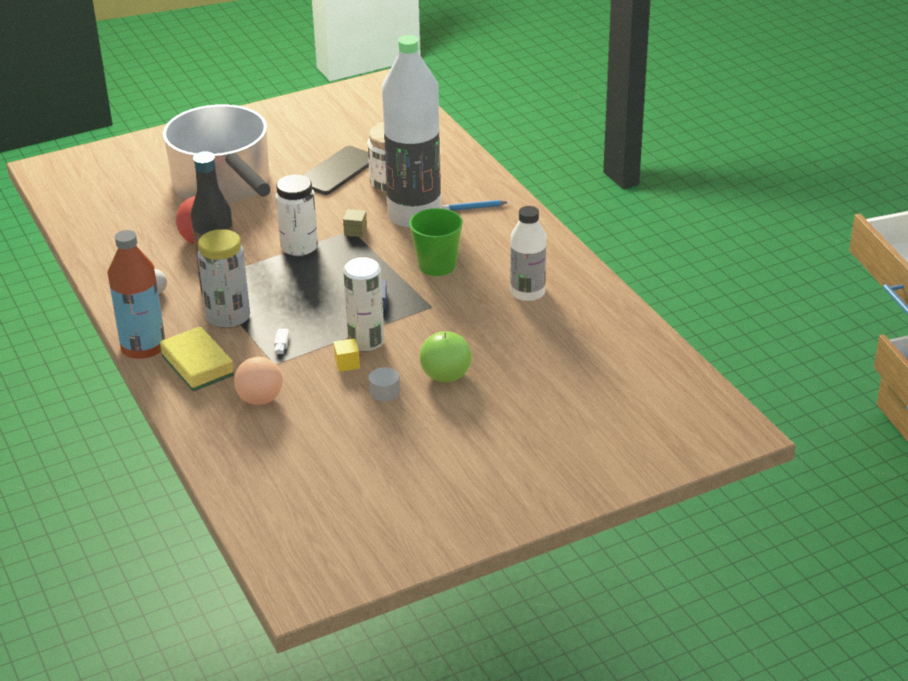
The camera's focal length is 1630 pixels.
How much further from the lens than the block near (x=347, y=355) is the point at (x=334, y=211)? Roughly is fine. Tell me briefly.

I'd say 0.4 m.

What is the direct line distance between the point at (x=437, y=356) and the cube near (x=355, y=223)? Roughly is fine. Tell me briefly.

About 0.4 m apart.

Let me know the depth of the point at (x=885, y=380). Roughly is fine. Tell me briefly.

Close to 3.3 m.

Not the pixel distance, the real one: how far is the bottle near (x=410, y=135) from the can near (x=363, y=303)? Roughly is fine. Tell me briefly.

Around 0.4 m, point to point.

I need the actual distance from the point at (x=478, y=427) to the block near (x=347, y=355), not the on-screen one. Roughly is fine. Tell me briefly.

I get 0.2 m.

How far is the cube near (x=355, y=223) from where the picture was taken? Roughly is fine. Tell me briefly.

Estimated at 2.6 m.

